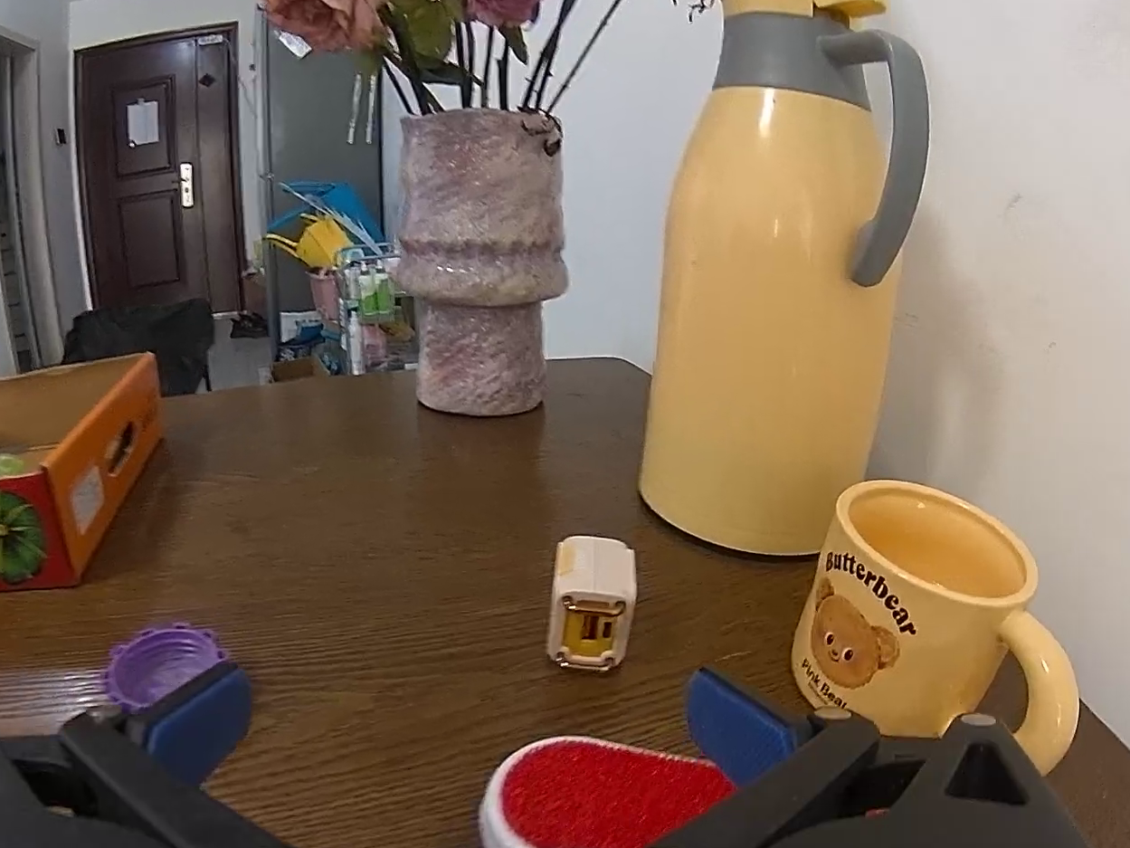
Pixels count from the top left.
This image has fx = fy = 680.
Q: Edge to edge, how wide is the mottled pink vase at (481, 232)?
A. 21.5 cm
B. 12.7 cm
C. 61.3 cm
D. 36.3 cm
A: B
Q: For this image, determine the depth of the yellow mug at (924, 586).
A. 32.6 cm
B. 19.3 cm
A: B
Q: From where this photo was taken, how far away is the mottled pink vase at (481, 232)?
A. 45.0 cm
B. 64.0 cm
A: A
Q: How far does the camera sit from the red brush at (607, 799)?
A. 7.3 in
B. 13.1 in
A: A
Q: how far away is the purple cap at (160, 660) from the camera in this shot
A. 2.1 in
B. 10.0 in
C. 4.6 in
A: B
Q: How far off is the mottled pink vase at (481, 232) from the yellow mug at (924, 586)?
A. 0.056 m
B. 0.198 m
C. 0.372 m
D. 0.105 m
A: C
